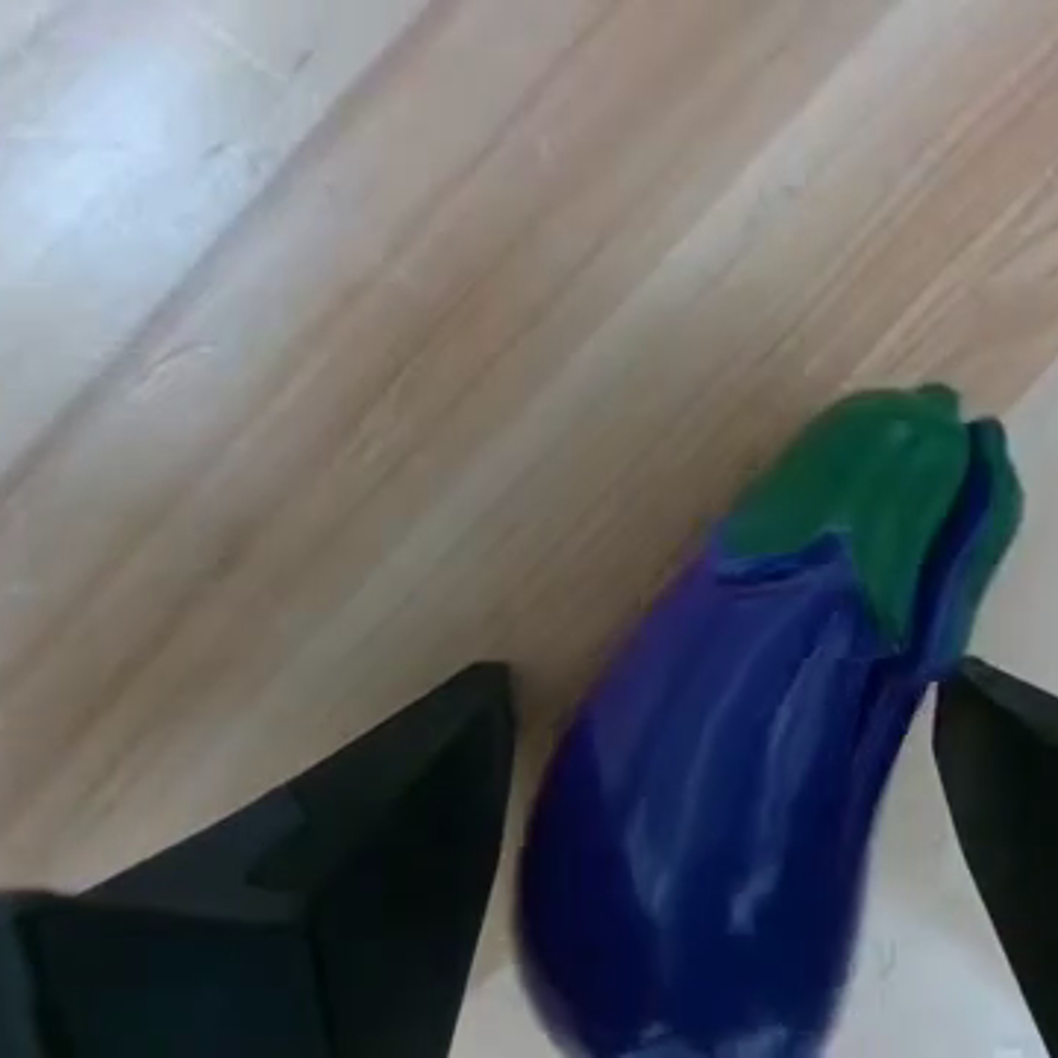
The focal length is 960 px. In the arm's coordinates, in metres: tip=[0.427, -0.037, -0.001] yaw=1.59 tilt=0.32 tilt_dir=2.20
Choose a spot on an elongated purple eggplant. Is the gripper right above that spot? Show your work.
Elongated purple eggplant: at (750, 794)
Spot straight below the gripper: (714, 705)
Error right in the image: about -0.004 m
Error up in the image: about -0.002 m
Image right, in the arm's axes = (cos(yaw), sin(yaw)) = (cos(1.59), sin(1.59)) = (-0.019, 1.000)
Image up, in the arm's axes = (-sin(yaw), cos(yaw)) = (-1.000, -0.019)
Move = error right * image right + error up * image up = -0.004 * (-0.019, 1.000) + (-0.002) * (-1.000, -0.019) = (0.002, -0.004) m
Target = tip + move = (0.427, -0.037) + (0.002, -0.004) = (0.429, -0.041) m
Distance to move = sqrt(0.002^2 + (-0.004)^2) = 0.004 m
Lined up (within 0.02 m)? 0.004 < 0.02, so yes
